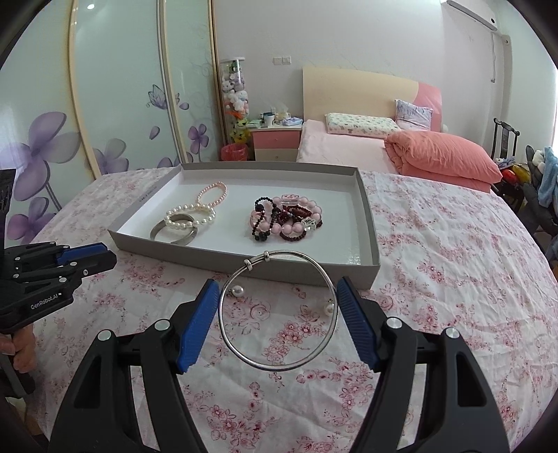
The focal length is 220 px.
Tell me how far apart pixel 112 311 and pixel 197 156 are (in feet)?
5.94

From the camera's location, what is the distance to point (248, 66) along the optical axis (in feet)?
5.64

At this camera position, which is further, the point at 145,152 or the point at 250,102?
the point at 250,102

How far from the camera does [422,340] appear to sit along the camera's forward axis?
62 mm

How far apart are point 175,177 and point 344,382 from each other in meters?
0.40

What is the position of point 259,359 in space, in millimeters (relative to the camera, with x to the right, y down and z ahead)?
(-15, 102, 142)

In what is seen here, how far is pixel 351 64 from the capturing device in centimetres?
156.2

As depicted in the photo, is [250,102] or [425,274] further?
[250,102]

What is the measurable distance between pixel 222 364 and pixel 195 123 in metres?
1.91

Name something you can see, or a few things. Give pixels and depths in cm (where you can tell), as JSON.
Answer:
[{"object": "pink nightstand", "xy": [276, 141], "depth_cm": 186.3}, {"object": "bed", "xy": [335, 146], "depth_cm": 135.2}, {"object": "patterned pillow", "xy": [359, 124], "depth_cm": 152.9}, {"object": "pale wooden headboard", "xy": [359, 94], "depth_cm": 167.6}, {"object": "folded coral quilt", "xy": [443, 153], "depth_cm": 82.0}, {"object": "large silver bangle", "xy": [279, 364]}]

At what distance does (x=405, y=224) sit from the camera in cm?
25.6

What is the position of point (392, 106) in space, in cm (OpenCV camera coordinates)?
(112.0, -117.9, 165.2)

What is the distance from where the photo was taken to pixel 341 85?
1.66 meters

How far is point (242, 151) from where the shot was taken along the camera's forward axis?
1.91 metres

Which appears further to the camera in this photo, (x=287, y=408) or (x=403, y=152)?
(x=403, y=152)

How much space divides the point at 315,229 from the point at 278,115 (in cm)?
196.2

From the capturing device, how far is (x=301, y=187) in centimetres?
33.4

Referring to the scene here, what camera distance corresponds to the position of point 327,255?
0.22 metres
